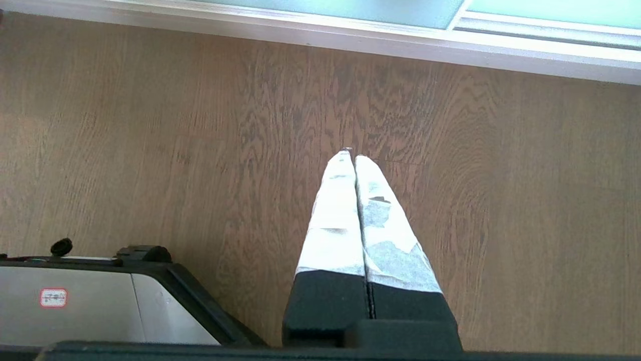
hey which is further back, the spot at 576,167 or the spot at 116,311

The spot at 576,167

What is the distance between the camera and the spot at 559,114? No need to be exact. Spell it out.

Sixty-eight centimetres

Camera-to-spot at 15,118 range? No need to be exact. Spell it out.

Sixty-nine centimetres

Taking 40 centimetres as the threshold, is the spot at 486,130 beyond it from the camera? Write 1 for yes and 0 for no.

1

Quick sanity check: the spot at 162,107 more than 200 centimetres out from the camera? Write 1 for yes and 0 for no.

0

